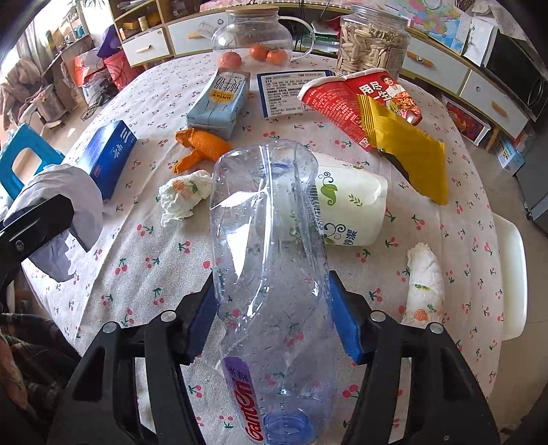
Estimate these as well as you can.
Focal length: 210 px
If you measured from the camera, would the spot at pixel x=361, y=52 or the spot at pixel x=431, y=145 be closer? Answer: spot at pixel x=431, y=145
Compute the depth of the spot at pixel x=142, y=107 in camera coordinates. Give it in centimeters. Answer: 27.8
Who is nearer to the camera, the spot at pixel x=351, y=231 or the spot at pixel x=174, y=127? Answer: spot at pixel x=351, y=231
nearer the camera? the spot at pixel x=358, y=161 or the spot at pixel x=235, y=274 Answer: spot at pixel x=235, y=274
